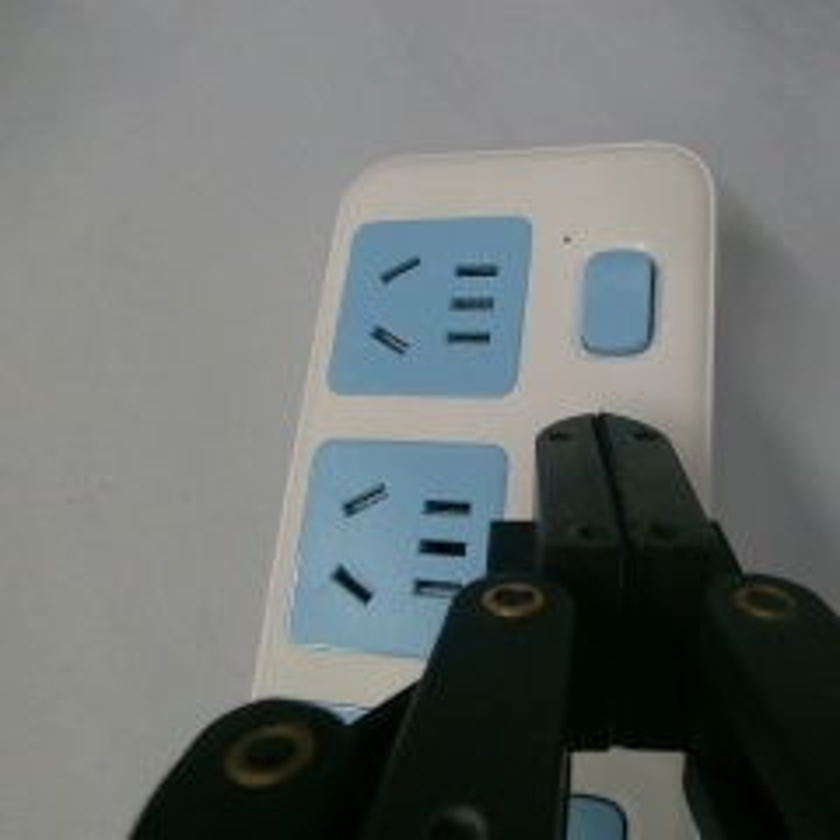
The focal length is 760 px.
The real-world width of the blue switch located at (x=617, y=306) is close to 11 mm.
